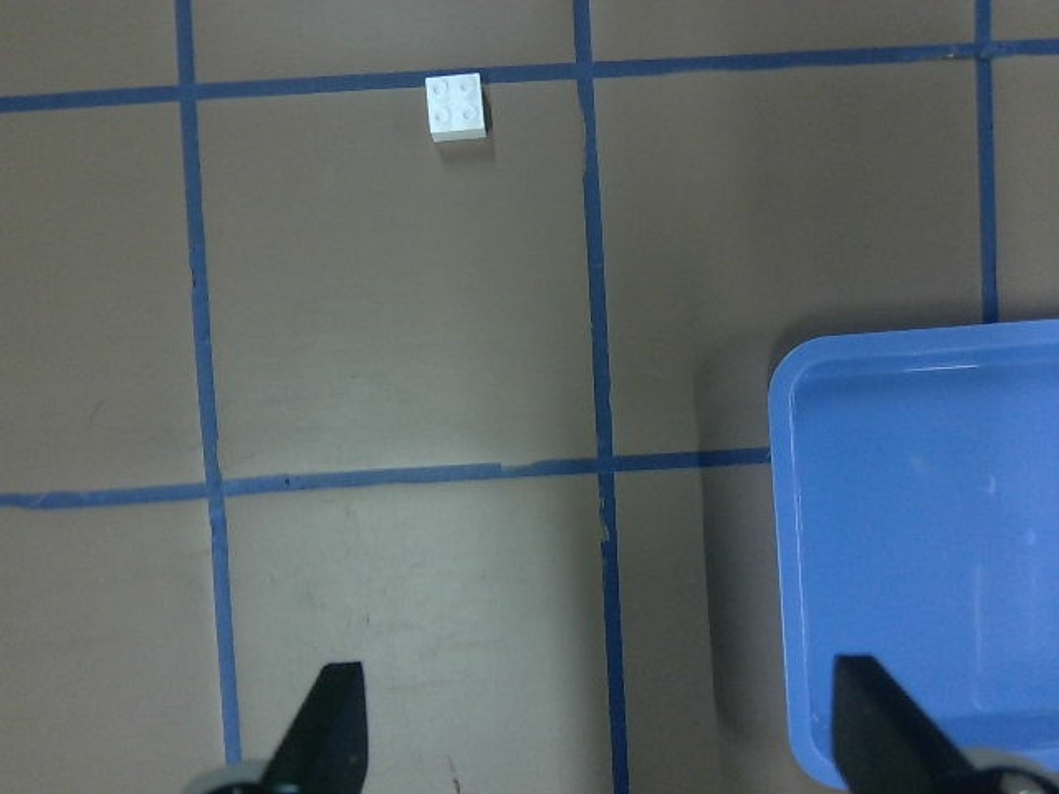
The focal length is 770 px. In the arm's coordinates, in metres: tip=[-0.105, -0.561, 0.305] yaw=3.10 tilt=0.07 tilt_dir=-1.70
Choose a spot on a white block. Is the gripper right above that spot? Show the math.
White block: pixel (454, 95)
Spot straight below the gripper: (551, 471)
Offset right in the picture ≈ -0.055 m
Offset up in the picture ≈ 0.227 m
Picture right, in the arm's axes = (cos(yaw), sin(yaw)) = (cos(3.10), sin(3.10)) = (-0.999, 0.042)
Picture up, in the arm's axes = (-sin(yaw), cos(yaw)) = (-0.042, -0.999)
Move = offset right · picture right + offset up · picture up = -0.055 · (-0.999, 0.042) + 0.227 · (-0.042, -0.999) = (0.045, -0.229) m
Goal = tip + move = (-0.105, -0.561) + (0.045, -0.229) = (-0.060, -0.790) m
Length of the move = √(0.045² + (-0.229)²) = 0.233 m
Lined up (within 0.02 m)? 0.233 ≥ 0.02, so no
